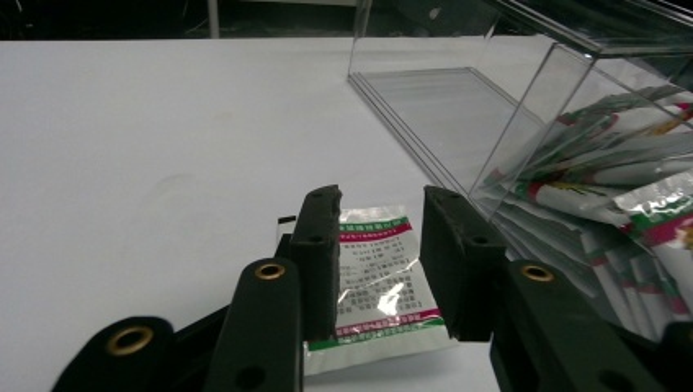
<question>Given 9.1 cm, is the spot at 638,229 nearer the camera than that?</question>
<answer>no</answer>
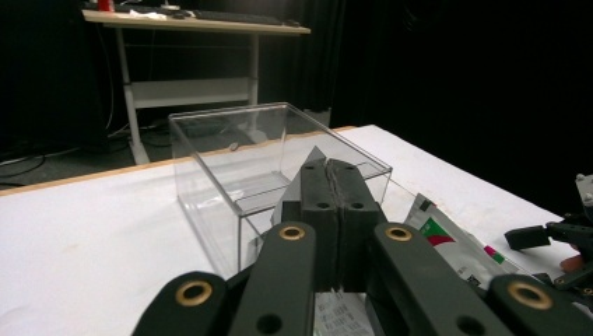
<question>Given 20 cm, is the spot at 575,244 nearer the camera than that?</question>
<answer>no</answer>
